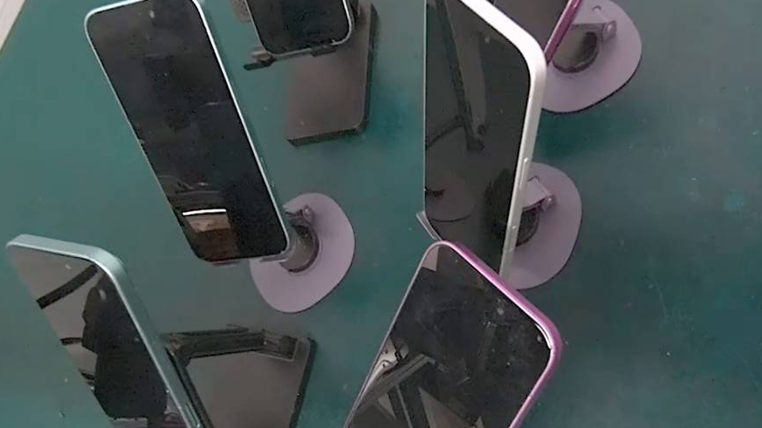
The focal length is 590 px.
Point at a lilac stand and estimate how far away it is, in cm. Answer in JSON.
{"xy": [579, 90], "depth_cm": 39.3}
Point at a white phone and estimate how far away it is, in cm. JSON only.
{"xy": [486, 64], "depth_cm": 23.6}
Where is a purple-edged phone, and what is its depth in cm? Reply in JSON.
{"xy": [469, 355], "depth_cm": 23.8}
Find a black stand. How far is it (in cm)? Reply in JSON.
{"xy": [329, 97], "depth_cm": 45.7}
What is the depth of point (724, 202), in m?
0.343
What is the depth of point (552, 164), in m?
0.386
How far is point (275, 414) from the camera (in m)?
0.393
